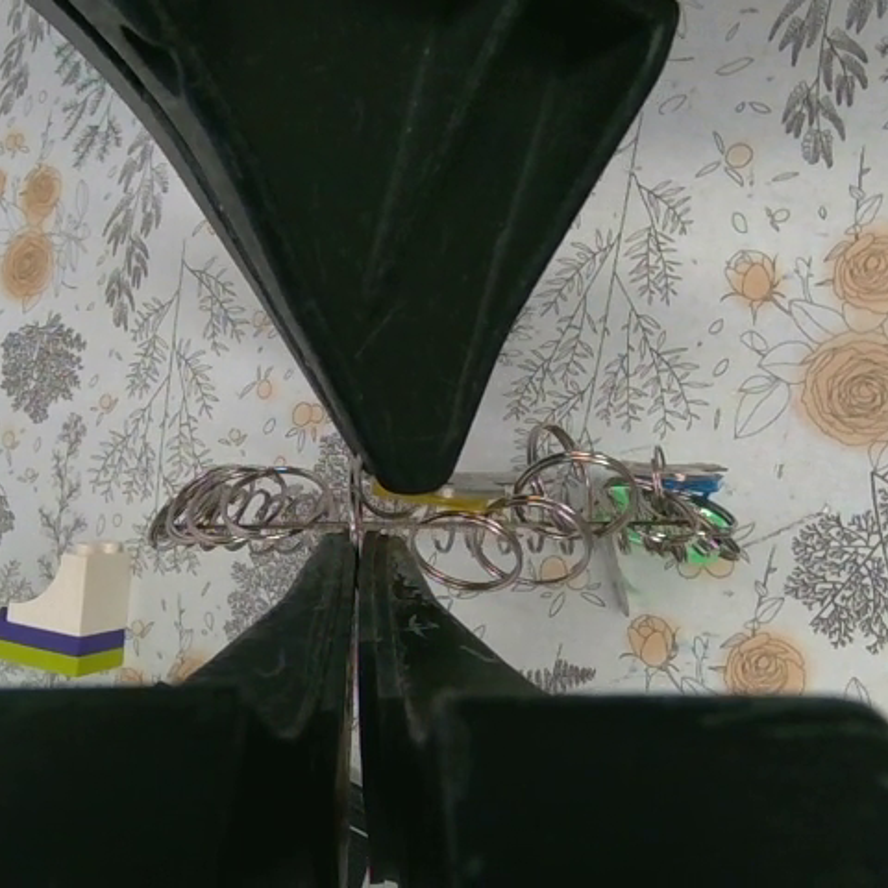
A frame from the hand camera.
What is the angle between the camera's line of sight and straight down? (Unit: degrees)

20

